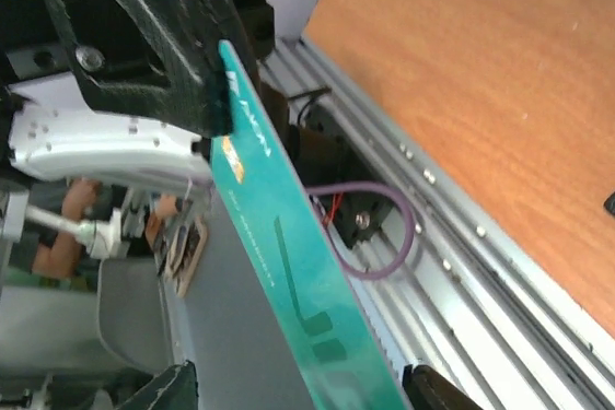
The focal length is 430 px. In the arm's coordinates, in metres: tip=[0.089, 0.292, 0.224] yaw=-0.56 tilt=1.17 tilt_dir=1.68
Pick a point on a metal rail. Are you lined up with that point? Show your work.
Metal rail: at (475, 259)
Spot straight below the gripper: (309, 386)
Error right in the image ≈ -0.096 m, ignoring height (the point only appears right of the landing spot because of the viewpoint)
Error up in the image ≈ 0.091 m
Image right, in the arm's axes = (cos(yaw), sin(yaw)) = (cos(-0.56), sin(-0.56)) = (0.847, -0.531)
Image up, in the arm's axes = (-sin(yaw), cos(yaw)) = (0.531, 0.847)
Move = error right × image right + error up × image up = -0.096 × (0.847, -0.531) + 0.091 × (0.531, 0.847) = (-0.033, 0.128) m
Goal = tip + move = (0.089, 0.292) + (-0.033, 0.128) = (0.056, 0.420) m
Distance to move = √((-0.033)² + 0.128²) = 0.132 m
Lined up (within 0.02 m)? 0.132 ≥ 0.02, so no
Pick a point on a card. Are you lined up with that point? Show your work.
Card: at (278, 215)
Spot straight below the gripper: (309, 386)
Error right in the image ≈ 0.019 m, ignoring height (the point only appears left of the landing spot because of the viewpoint)
Error up in the image ≈ 0.030 m
Image right, in the arm's axes = (cos(yaw), sin(yaw)) = (cos(-0.56), sin(-0.56)) = (0.847, -0.531)
Image up, in the arm's axes = (-sin(yaw), cos(yaw)) = (0.531, 0.847)
Move = error right × image right + error up × image up = 0.019 × (0.847, -0.531) + 0.030 × (0.531, 0.847) = (0.032, 0.015) m
Goal = tip + move = (0.089, 0.292) + (0.032, 0.015) = (0.121, 0.307) m
Distance to move = √(0.032² + 0.015²) = 0.035 m
Lined up (within 0.02 m)? 0.035 ≥ 0.02, so no
